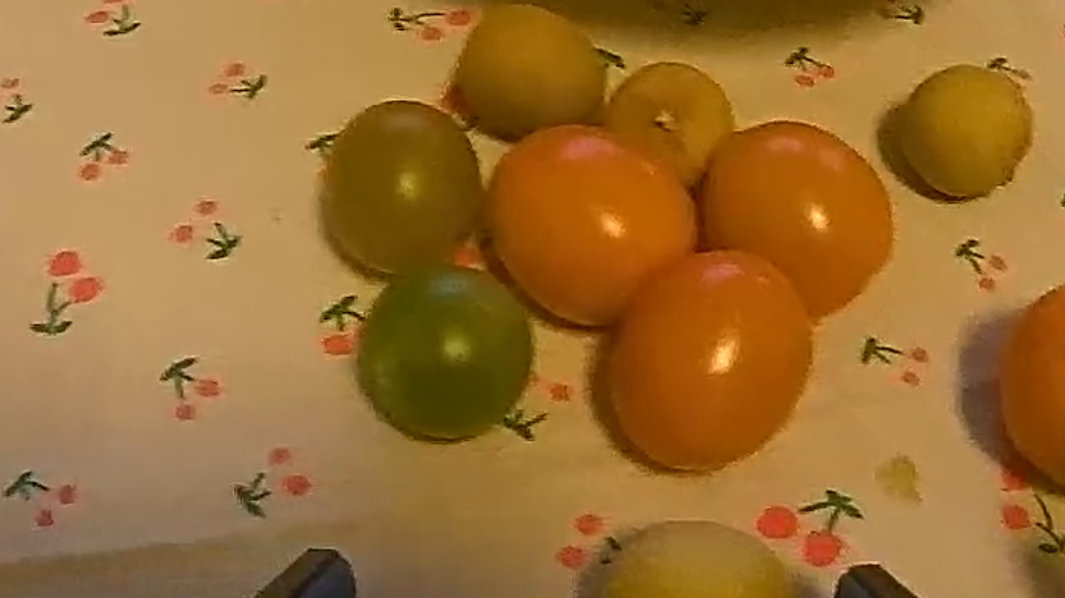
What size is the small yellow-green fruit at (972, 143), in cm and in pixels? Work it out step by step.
Actual span ≈ 2.6 cm
Endpoints: (930, 74), (999, 188)
Apparent span = √((999 - 930)² + (188 - 74)²) = 133 px
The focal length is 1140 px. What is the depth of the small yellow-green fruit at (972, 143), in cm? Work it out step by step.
Depth = focal length × actual span / apparent span = 1140 × 2.6 / 133 = 22.3 cm
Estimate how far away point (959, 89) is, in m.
0.213
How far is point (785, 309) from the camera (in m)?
0.178
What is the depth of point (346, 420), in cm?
18.6
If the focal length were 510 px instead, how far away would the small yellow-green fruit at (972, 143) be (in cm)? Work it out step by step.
Depth = focal length × actual span / apparent span = 510 × 2.6 / 133 = 10.0 cm
